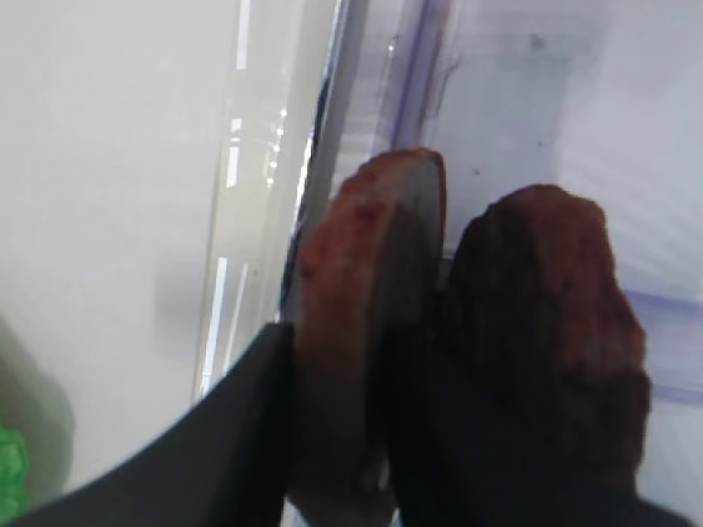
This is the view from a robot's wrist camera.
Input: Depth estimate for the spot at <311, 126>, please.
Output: 17.4 cm.
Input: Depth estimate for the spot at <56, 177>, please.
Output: 17.3 cm.
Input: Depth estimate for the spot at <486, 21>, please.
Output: 17.4 cm.
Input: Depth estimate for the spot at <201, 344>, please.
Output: 18.8 cm.
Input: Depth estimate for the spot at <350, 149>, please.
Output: 18.0 cm.
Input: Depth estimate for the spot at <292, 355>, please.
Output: 10.5 cm.
